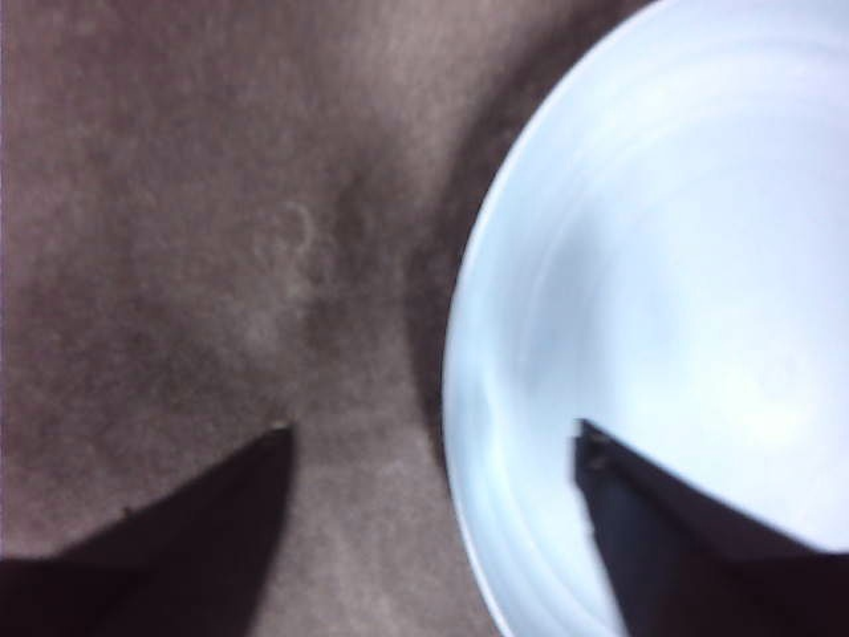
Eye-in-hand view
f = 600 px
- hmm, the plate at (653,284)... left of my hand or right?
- right
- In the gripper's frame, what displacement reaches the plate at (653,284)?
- 5.9 centimeters right, then 2.3 centimeters up, then 4.1 centimeters forward
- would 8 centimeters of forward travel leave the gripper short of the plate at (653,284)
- no
